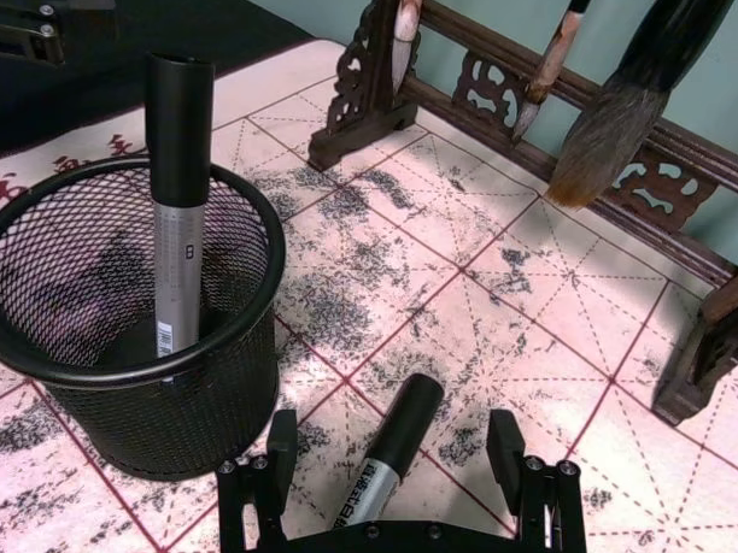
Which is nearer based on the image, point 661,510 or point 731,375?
point 661,510

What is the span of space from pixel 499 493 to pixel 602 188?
145 millimetres

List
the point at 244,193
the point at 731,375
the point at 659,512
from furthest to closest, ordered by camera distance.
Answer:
the point at 731,375 → the point at 659,512 → the point at 244,193

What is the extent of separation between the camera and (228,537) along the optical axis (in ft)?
0.382

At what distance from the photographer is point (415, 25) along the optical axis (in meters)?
0.250

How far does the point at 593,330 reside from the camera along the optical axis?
0.262 meters

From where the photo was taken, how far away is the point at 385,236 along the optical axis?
28.6 cm

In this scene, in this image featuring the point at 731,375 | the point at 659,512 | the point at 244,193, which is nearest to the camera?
the point at 244,193

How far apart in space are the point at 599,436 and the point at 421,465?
0.089 meters

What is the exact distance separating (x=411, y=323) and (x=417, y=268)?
0.039m

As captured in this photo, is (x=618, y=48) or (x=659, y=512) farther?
(x=618, y=48)

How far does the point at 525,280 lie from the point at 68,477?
0.794 ft

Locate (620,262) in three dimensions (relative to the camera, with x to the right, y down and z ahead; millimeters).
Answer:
(160, -9, 299)

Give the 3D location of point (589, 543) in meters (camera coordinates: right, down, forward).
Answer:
(0.091, 0.110, 0.194)

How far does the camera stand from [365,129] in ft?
1.055

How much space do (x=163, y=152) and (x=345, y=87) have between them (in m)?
0.168

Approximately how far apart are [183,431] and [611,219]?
22.3 centimetres

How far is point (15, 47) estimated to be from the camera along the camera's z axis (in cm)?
19.1

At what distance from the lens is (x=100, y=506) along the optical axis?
0.586 ft

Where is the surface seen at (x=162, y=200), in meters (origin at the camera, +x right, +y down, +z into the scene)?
(-0.067, -0.025, 0.153)

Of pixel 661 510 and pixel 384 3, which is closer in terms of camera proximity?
pixel 661 510

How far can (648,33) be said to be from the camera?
0.175m

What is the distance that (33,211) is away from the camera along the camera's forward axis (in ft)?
0.506
